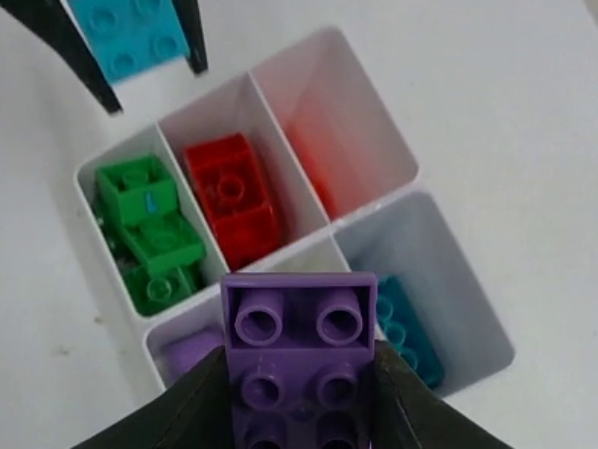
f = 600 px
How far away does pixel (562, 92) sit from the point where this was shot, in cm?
approximately 51.4 cm

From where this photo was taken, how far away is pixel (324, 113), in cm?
approximately 35.4 cm

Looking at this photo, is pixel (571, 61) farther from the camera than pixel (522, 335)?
yes

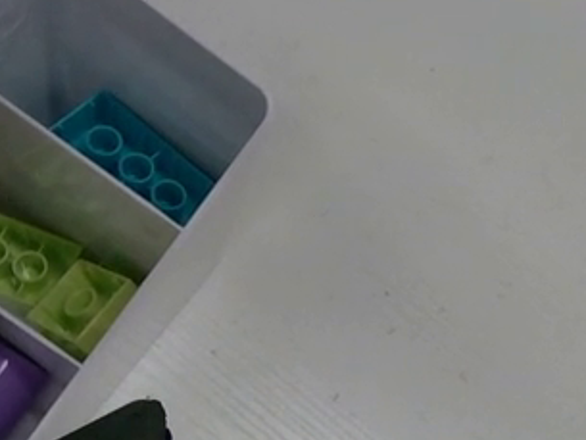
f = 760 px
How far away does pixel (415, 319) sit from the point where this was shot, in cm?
approximately 37.5 cm

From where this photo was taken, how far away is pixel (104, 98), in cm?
approximately 31.6 cm

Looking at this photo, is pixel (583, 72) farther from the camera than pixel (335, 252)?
yes

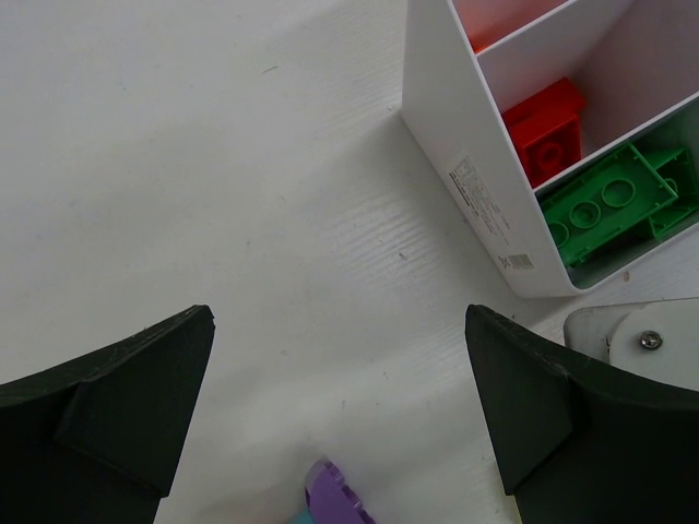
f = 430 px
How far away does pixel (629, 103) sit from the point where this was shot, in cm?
approximately 21.2 cm

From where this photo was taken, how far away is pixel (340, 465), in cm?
approximately 24.1 cm

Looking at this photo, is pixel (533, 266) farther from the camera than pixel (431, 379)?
no

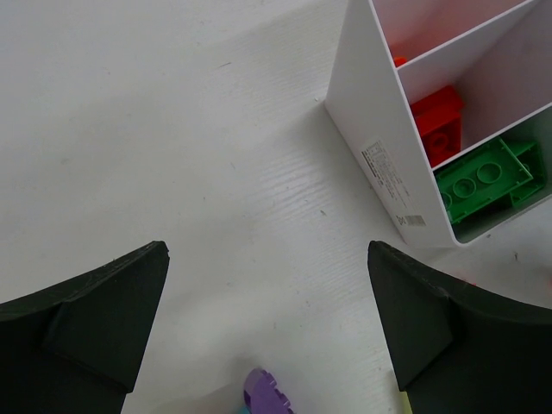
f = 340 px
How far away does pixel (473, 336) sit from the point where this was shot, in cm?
approximately 7.0 cm

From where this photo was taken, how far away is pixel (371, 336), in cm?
approximately 25.0 cm

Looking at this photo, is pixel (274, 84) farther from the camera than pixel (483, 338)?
yes

